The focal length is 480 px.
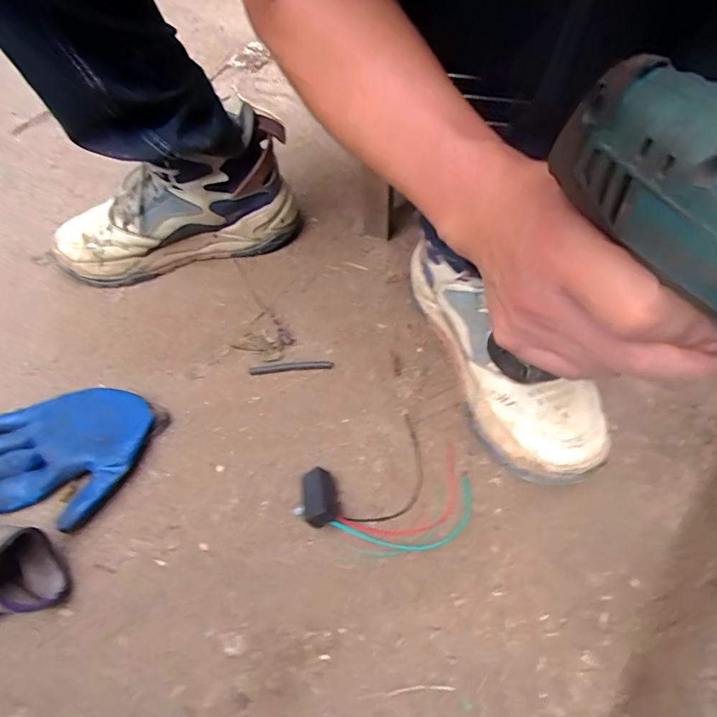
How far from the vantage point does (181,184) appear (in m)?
0.469

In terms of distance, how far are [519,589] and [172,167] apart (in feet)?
1.573

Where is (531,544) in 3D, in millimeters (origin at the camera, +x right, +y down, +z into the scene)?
(141, 154, 394)

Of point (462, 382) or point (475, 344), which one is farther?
point (462, 382)

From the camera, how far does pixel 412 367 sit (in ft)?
1.610

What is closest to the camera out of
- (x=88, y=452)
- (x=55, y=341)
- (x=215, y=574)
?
(x=215, y=574)

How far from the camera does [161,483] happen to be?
41.8cm

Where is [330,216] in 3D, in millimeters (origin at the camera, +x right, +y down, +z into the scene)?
(-37, -177, 614)

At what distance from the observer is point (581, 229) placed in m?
0.197

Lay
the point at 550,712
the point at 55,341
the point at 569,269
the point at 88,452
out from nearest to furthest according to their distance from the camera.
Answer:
the point at 569,269 < the point at 550,712 < the point at 88,452 < the point at 55,341

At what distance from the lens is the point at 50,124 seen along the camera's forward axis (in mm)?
766

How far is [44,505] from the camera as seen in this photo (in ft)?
1.321

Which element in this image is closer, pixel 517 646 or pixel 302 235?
pixel 517 646

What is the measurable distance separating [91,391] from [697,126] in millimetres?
479

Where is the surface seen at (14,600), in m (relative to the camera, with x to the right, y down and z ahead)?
(-0.255, 0.179, 0.329)

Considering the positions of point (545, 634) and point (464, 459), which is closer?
point (545, 634)

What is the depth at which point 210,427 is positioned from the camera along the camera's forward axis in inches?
17.59

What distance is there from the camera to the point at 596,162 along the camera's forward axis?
7.03 inches

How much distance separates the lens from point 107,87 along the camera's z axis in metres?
0.364

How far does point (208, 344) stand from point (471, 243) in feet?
1.080

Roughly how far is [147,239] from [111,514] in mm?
292

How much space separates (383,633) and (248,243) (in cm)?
42.3

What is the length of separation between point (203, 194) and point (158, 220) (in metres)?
0.065
